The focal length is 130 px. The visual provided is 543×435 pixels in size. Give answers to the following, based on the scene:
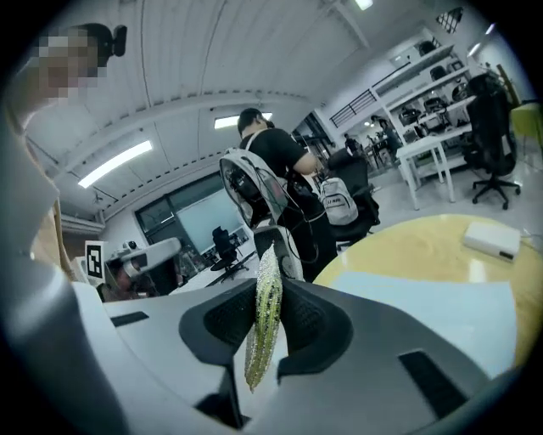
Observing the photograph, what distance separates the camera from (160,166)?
2.396m

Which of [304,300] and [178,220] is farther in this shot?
[178,220]

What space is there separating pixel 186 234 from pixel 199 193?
132.8 centimetres

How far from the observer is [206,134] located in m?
2.442

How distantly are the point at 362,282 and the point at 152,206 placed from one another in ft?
14.891

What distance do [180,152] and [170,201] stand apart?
5.112 ft

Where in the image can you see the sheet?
(441,310)

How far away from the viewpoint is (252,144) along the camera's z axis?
0.623m

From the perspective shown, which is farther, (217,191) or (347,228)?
(217,191)

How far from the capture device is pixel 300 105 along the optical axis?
2845 mm

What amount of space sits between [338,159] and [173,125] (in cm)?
265.3

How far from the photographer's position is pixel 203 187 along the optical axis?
147.80 inches

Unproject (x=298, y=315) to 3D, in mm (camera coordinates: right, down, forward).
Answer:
(23, 79, 86)

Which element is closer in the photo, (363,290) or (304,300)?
(304,300)

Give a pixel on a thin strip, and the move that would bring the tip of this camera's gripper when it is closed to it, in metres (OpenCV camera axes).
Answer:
(264, 313), offset (0.003, 0.022, -0.021)

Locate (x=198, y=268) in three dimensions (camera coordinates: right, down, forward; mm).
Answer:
(-1959, 1453, 3151)

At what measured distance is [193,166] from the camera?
3237 millimetres

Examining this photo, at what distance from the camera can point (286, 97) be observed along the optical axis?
2.286 metres

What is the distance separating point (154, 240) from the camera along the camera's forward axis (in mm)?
2775
